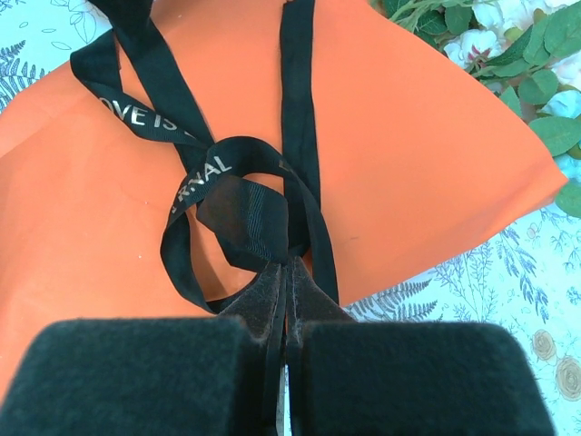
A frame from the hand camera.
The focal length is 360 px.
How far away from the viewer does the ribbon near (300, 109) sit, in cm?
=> The range from the camera to the ribbon near (300, 109) is 24.3 cm.
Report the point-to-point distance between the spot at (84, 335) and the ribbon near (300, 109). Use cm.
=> The spot at (84, 335) and the ribbon near (300, 109) are 22.6 cm apart.
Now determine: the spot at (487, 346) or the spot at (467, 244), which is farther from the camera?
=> When the spot at (487, 346) and the spot at (467, 244) are compared by camera distance, the farther is the spot at (467, 244).
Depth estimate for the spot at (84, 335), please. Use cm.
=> The z-distance from the camera to the spot at (84, 335) is 3.4 cm.
